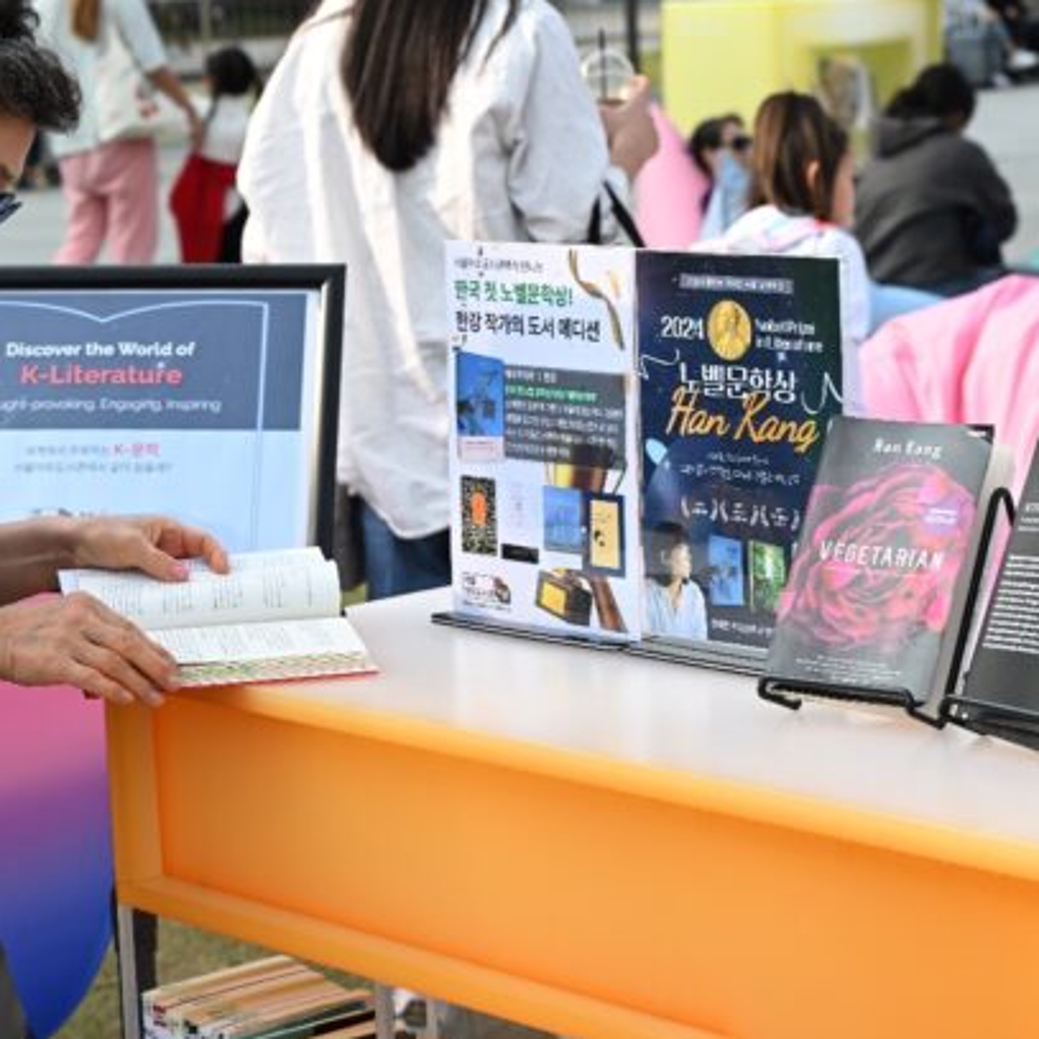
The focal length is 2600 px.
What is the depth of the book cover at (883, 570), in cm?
238.5
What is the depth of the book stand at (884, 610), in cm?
234.4
